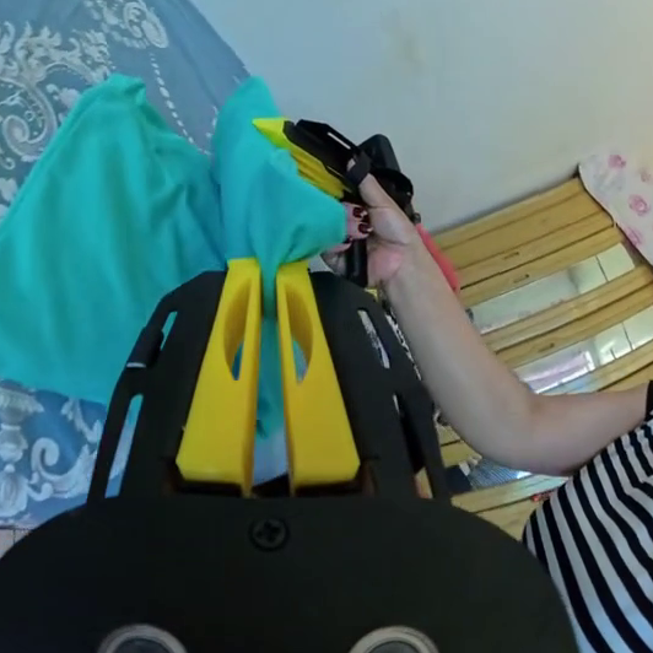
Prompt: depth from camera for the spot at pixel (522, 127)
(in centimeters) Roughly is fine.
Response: About 134 centimeters from the camera.

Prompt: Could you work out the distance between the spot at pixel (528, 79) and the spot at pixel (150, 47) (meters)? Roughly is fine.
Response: Close to 1.46 meters.

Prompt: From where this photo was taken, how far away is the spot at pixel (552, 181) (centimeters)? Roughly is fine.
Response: That's 181 centimeters.

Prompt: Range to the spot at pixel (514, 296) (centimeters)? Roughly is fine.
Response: Its depth is about 187 centimeters.

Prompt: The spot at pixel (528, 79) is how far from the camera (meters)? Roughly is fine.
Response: It's 1.08 meters away.

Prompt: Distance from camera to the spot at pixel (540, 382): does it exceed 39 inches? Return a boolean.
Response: True

